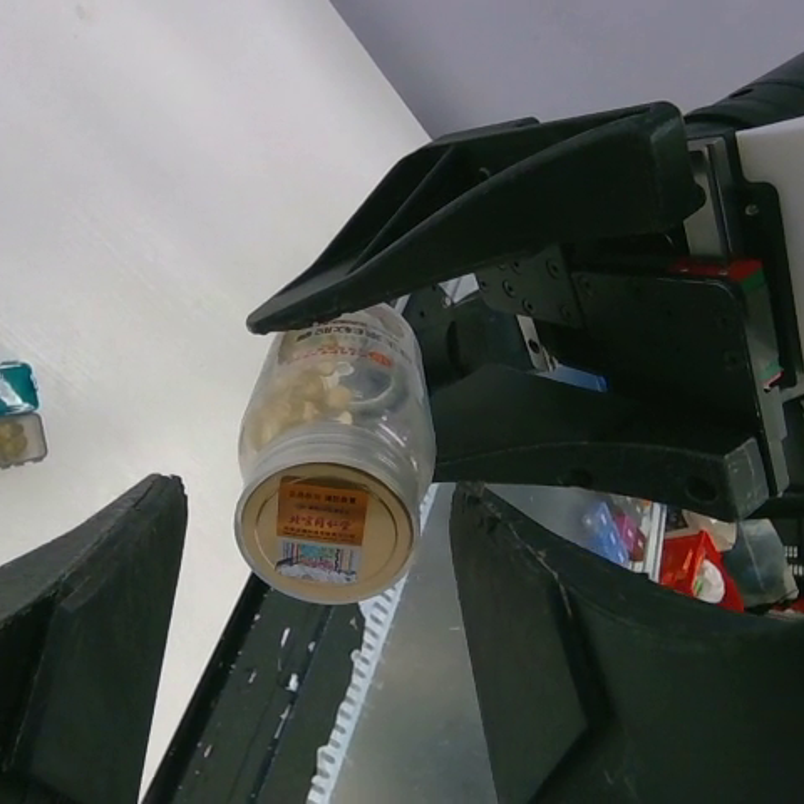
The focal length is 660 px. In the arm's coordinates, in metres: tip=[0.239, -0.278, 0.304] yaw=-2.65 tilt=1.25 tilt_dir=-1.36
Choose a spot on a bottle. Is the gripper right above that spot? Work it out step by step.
Bottle: pixel (337, 444)
Spot straight below the gripper: (315, 485)
Error right in the picture ~ -0.007 m (measured parallel to the ground, though from here the point appears right of the landing spot)
Error up in the picture ~ 0.006 m
Picture right, in the arm's axes = (cos(yaw), sin(yaw)) = (cos(-2.65), sin(-2.65)) = (-0.882, -0.472)
Picture up, in the arm's axes = (-sin(yaw), cos(yaw)) = (0.472, -0.882)
Move = error right * picture right + error up * picture up = -0.007 * (-0.882, -0.472) + 0.006 * (0.472, -0.882) = (0.009, -0.002) m
Goal = tip + move = (0.239, -0.278) + (0.009, -0.002) = (0.248, -0.280) m
Distance to move = sqrt(0.009**2 + (-0.002)**2) = 0.009 m
Lined up (within 0.02 m)? 0.009 < 0.02, so yes
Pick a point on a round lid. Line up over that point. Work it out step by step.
Round lid: pixel (322, 531)
Spot straight below the gripper: (315, 485)
Error right in the picture ~ -0.004 m
Error up in the picture ~ -0.012 m
Picture right, in the arm's axes = (cos(yaw), sin(yaw)) = (cos(-2.65), sin(-2.65)) = (-0.882, -0.472)
Picture up, in the arm's axes = (-sin(yaw), cos(yaw)) = (0.472, -0.882)
Move = error right * picture right + error up * picture up = -0.004 * (-0.882, -0.472) + (-0.012) * (0.472, -0.882) = (-0.002, 0.012) m
Goal = tip + move = (0.239, -0.278) + (-0.002, 0.012) = (0.237, -0.266) m
Distance to move = sqrt((-0.002)**2 + 0.012**2) = 0.012 m
Lined up to begin with (within 0.02 m)? 0.012 < 0.02, so yes
